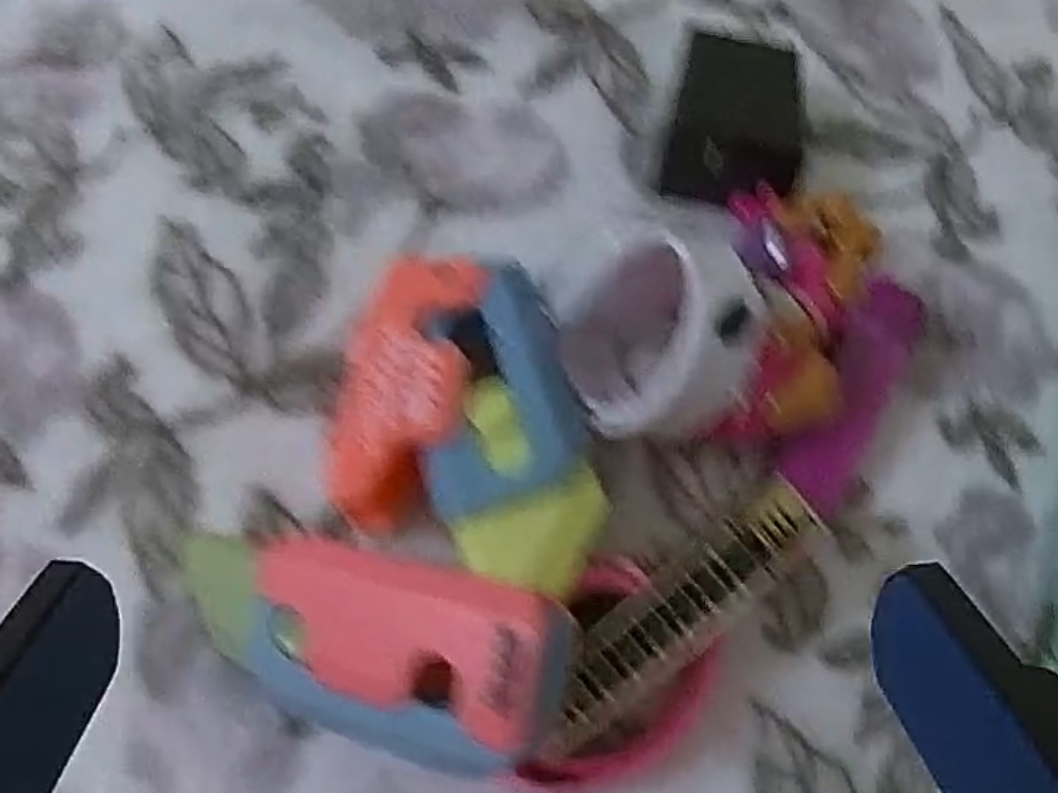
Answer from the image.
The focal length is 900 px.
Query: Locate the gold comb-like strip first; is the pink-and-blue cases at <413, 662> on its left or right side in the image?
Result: left
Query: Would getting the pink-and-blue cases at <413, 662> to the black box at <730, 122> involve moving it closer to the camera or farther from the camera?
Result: farther
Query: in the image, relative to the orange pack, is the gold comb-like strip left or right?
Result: right
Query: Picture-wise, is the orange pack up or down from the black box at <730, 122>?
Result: down
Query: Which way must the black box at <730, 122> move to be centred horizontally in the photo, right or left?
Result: left
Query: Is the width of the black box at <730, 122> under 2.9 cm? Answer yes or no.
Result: no
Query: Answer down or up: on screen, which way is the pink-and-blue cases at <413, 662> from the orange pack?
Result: down
